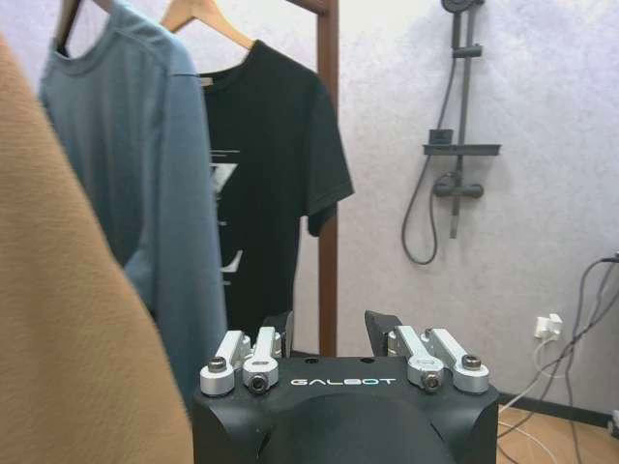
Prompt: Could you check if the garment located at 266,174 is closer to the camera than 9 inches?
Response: nope

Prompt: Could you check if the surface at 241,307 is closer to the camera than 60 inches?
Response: yep

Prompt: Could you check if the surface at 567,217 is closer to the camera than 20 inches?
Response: nope

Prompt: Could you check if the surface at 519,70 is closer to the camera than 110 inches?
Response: yep

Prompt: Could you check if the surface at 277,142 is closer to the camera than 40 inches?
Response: yep

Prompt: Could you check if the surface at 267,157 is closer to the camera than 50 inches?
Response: yep

